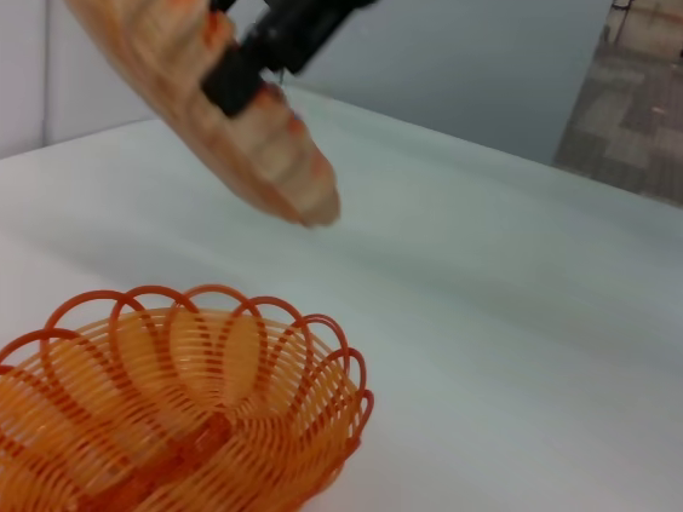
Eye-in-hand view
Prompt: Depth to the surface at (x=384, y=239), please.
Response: 56.2 cm

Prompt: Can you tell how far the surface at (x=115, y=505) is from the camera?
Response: 27.9 cm

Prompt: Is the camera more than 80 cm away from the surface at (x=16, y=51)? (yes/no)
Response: No

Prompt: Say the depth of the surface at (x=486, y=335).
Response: 46.5 cm

